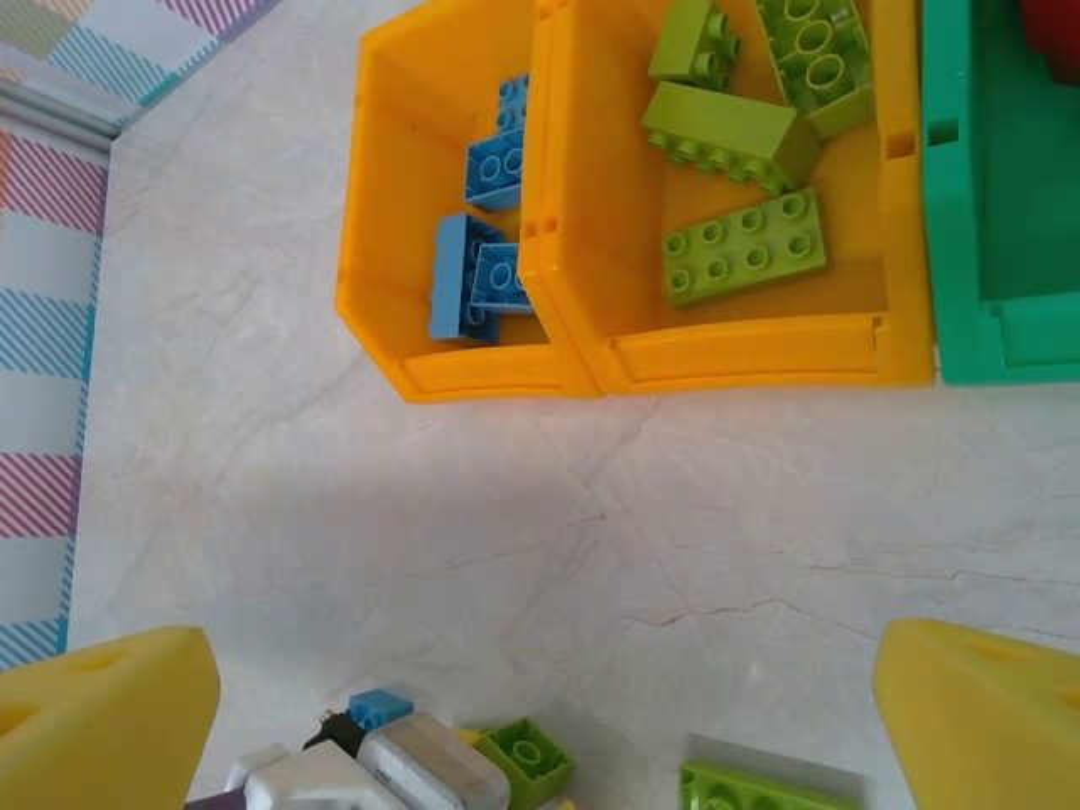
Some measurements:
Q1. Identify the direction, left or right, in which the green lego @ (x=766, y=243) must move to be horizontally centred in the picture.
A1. Left

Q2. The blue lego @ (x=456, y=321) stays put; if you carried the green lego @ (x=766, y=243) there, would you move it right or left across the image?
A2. Left

